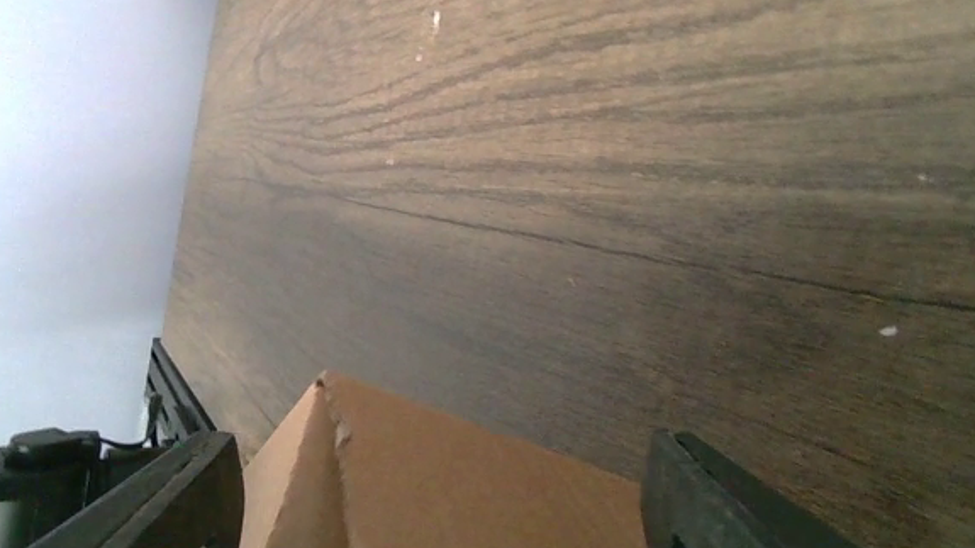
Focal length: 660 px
* **gripper tip distance to the box @ x=470, y=494 (cm):** 1.4
